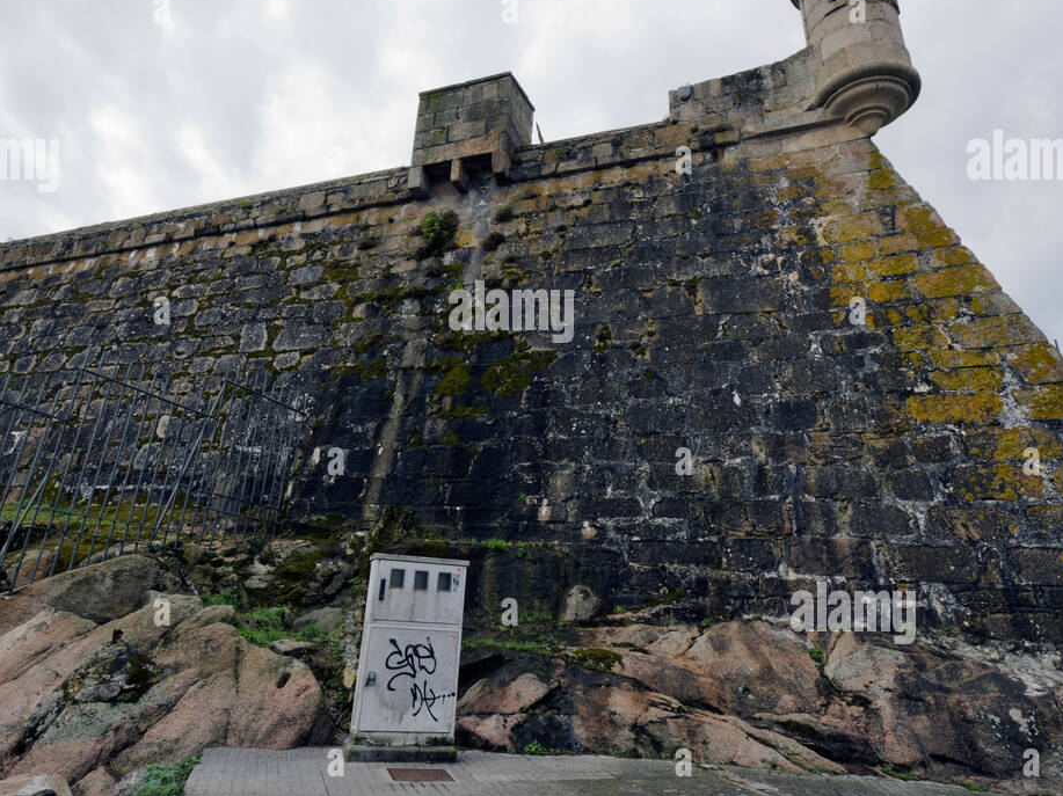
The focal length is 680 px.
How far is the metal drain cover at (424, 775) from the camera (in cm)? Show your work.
Opposite edges: (388, 775), (451, 775)
Actual size ≈ 33.7 cm
Apparent size = 451 − 388 = 63 px
Distance = focal length × actual size / apparent size = 680 × 33.7 / 63 = 363.7 cm
